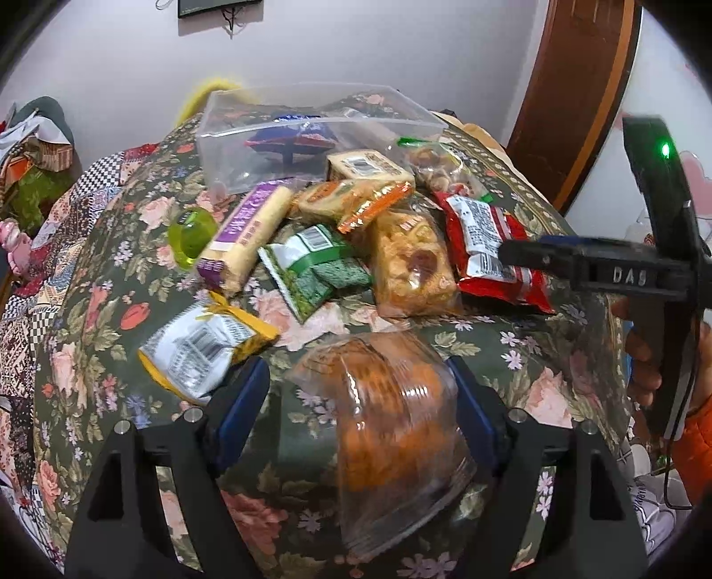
### Need to know if the surface at (485, 322) is further from the camera than the surface at (156, 446).
yep

### Depth of the surface at (563, 364) from the viewer? A rough figure will do.
~14 cm

### hey which is further back, the surface at (321, 312) or the surface at (500, 408)
the surface at (321, 312)

### So is the surface at (135, 403) further from the camera than 22 cm, would you say?
nope

### Could you estimate how far the surface at (292, 334) is from the camera? A rough figure will do.
~16 cm

### Based on this photo, what's the distance between the surface at (135, 403) and the surface at (292, 334)? A rough figure will do.
~12 cm

